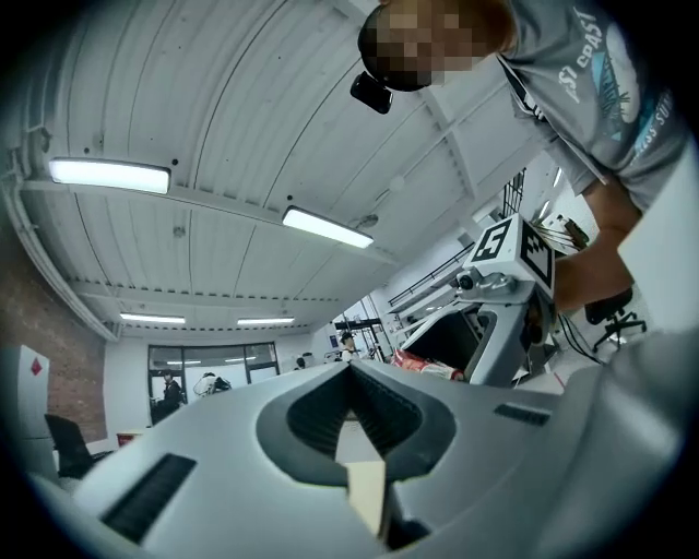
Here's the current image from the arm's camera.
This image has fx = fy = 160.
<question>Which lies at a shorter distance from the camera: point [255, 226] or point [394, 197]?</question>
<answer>point [255, 226]</answer>
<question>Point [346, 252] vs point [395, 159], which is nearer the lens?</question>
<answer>point [395, 159]</answer>
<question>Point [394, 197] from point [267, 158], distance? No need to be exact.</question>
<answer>1.7 m</answer>
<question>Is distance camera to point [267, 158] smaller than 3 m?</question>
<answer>yep</answer>
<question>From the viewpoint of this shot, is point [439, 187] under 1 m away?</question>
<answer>nope</answer>
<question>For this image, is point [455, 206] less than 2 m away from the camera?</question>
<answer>nope</answer>
